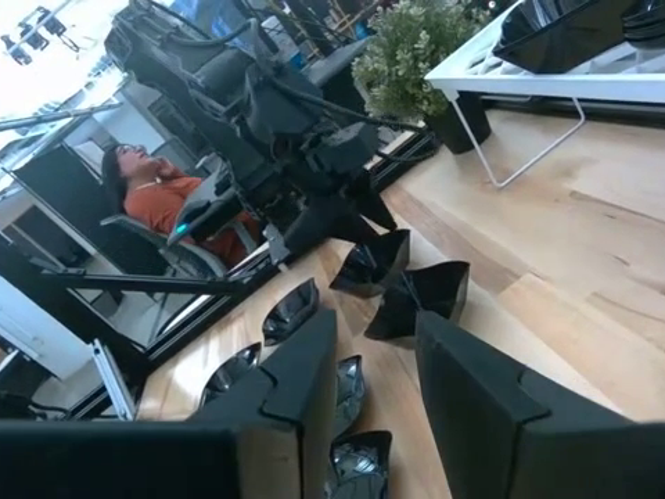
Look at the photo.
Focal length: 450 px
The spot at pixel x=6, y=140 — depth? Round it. About 144 inches.
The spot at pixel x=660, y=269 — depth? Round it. About 12 inches.
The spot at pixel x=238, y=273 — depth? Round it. About 31 inches.
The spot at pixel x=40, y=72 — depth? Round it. About 145 inches.
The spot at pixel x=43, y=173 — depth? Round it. About 135 inches.
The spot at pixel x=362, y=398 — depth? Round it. About 15 inches.
